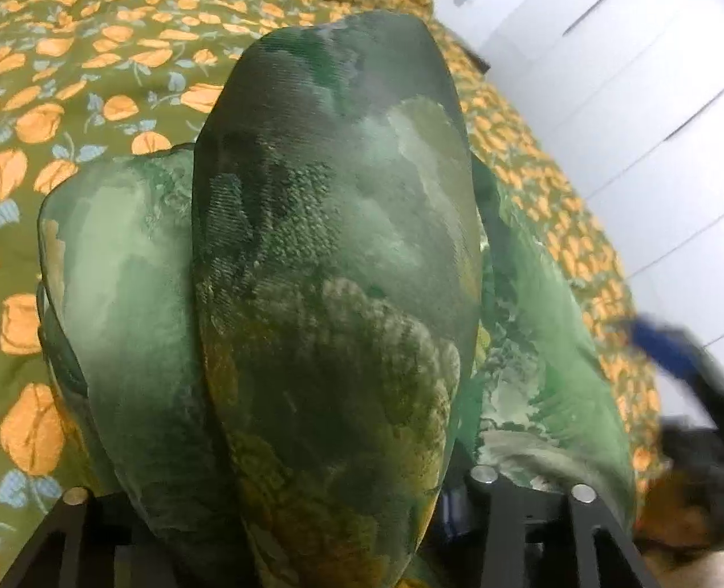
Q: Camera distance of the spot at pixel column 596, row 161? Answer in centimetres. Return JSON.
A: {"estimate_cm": 117.8}
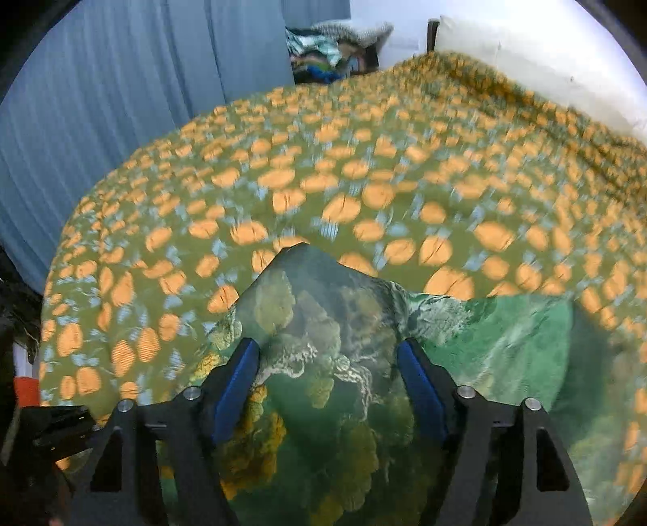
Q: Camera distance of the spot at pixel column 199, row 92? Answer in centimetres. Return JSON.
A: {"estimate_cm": 113.9}
